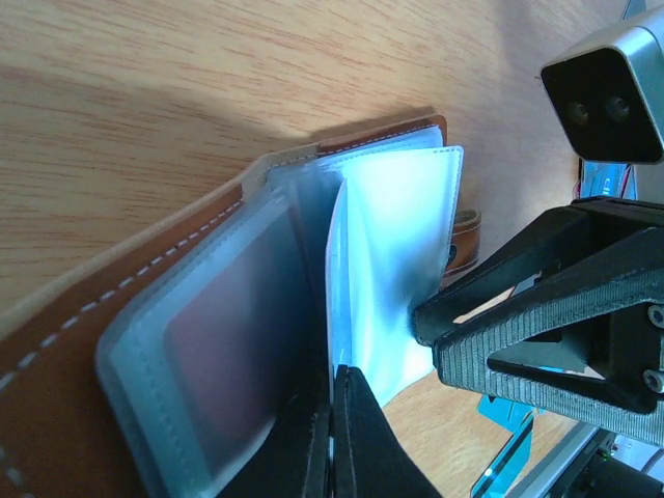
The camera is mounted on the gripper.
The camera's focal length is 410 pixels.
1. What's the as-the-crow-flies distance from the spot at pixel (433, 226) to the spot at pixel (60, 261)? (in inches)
Around 4.0 inches, point to point.
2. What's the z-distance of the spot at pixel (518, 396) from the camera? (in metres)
I'd estimate 0.129 metres.
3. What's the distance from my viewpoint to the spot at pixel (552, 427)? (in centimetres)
It's about 35.1 centimetres away.
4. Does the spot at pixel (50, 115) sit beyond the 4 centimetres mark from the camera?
Yes
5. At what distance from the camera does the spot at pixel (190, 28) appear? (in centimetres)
I'd estimate 8.6 centimetres.
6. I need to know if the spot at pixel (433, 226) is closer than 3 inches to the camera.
No
